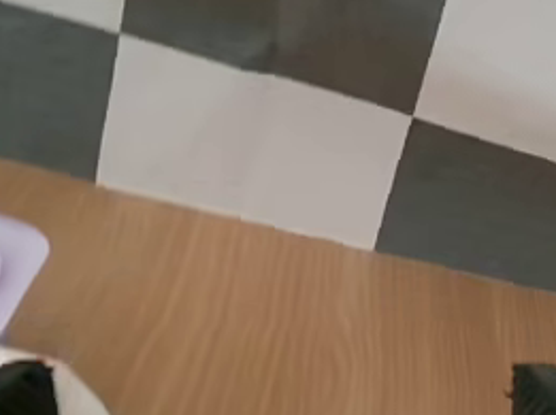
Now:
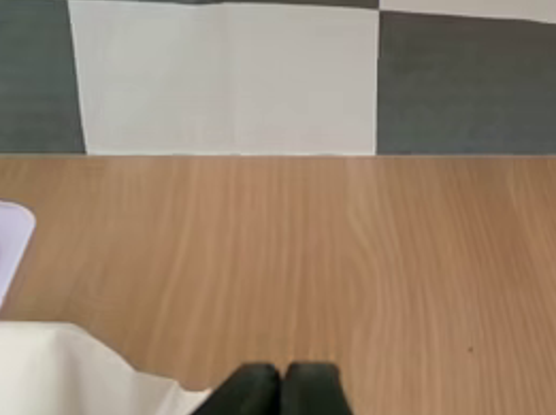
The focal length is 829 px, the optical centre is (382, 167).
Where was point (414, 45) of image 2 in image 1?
[436, 157]
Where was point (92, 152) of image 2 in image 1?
[101, 182]
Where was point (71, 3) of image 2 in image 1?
[122, 39]
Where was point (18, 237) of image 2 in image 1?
[30, 262]
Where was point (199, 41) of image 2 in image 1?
[234, 104]
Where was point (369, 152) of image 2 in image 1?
[368, 246]
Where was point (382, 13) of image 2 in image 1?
[414, 121]
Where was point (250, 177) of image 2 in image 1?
[249, 244]
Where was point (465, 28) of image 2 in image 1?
[489, 153]
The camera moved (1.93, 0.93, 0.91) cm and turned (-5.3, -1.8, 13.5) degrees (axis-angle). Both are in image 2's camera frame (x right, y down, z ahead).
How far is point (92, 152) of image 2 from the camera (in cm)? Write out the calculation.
Match in image 1: (101, 182)
Lens distortion: small
Without the rotation = (101, 182) rotated by (5.3, 1.8, -13.5) degrees = (132, 168)
Disparity in x = 132 - 92 = 40 px
Pixels from centre = 132 - 382 = -250 px
Depth = (focal length * move right - pixels from centre * move ahead) / disparity = (829 * 1.93 - (-250) * 0.91) / 40 = (1599.97 - (-227.5)) / 40 = 1827.47 / 40 = 45.7 cm
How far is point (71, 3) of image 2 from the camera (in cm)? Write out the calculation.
Match in image 1: (122, 39)
Lens distortion: small
Without the rotation = (122, 39) rotated by (5.3, 1.8, -13.5) degrees = (115, 24)
Disparity in x = 115 - 71 = 44 px
Pixels from centre = 115 - 382 = -267 px
Depth = (focal length * move right - pixels from centre * move ahead) / disparity = (829 * 1.93 - (-267) * 0.91) / 44 = (1599.97 - (-242.97)) / 44 = 1842.94 / 44 = 41.9 cm
